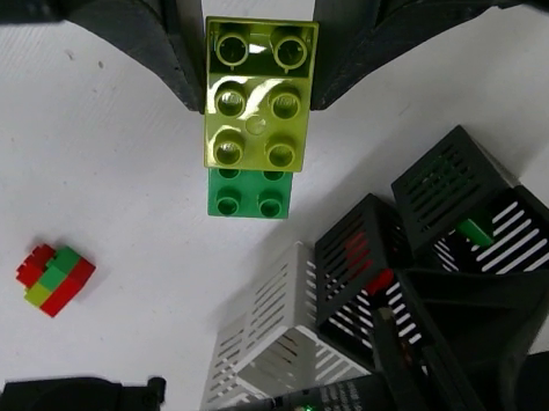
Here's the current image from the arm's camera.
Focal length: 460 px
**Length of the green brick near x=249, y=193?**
27 millimetres

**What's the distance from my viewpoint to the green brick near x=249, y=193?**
150 millimetres

